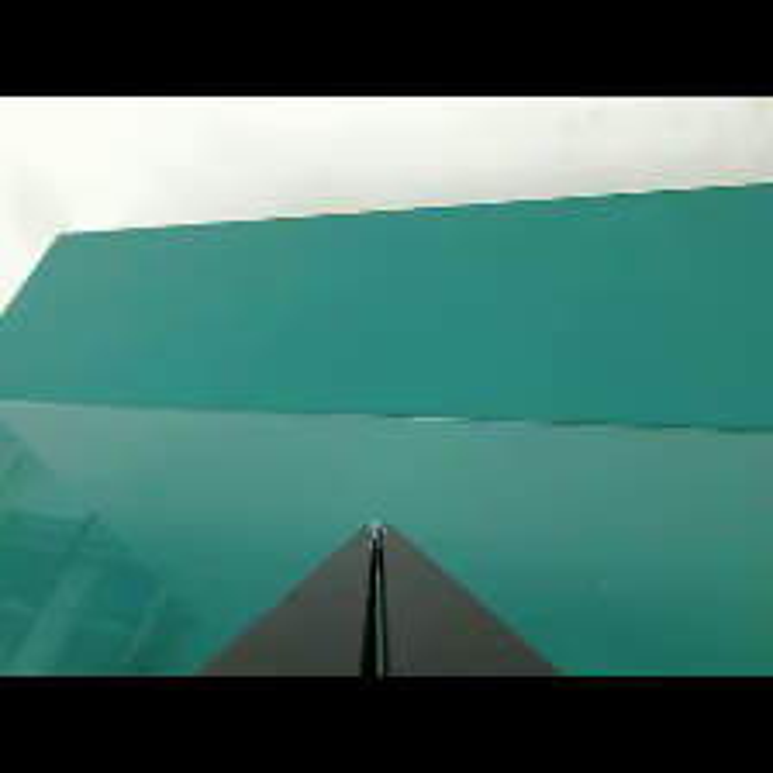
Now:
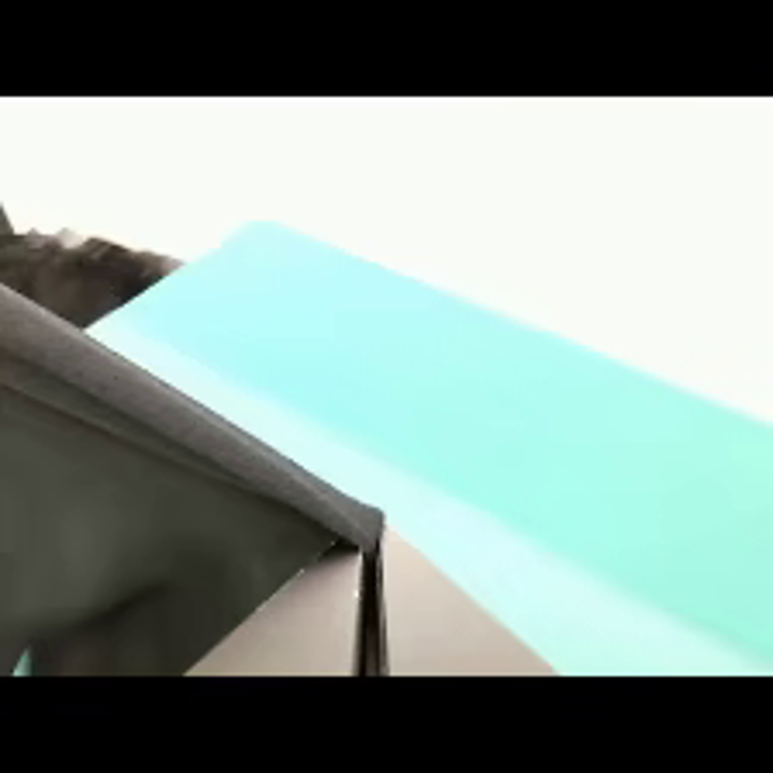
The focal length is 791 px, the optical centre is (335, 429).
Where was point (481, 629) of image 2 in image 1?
on the gripper
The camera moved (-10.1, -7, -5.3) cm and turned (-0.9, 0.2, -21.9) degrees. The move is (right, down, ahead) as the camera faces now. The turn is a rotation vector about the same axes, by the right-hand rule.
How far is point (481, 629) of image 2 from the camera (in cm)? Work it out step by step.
Match in image 1: it moves with the camera, so can't triangulate
Depth by eye ~ 12.1 cm
